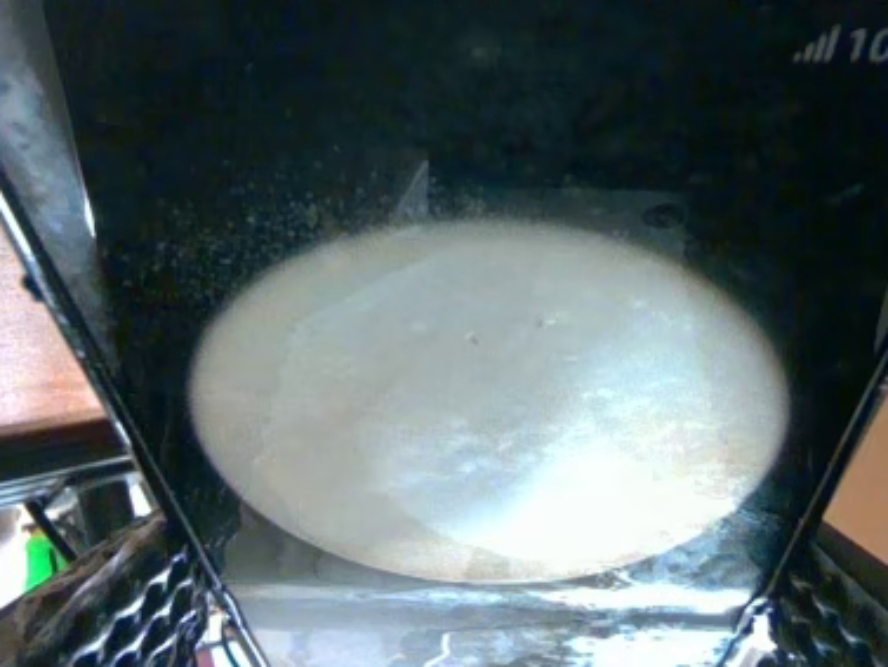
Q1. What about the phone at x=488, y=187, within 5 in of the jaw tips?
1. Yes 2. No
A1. 1.

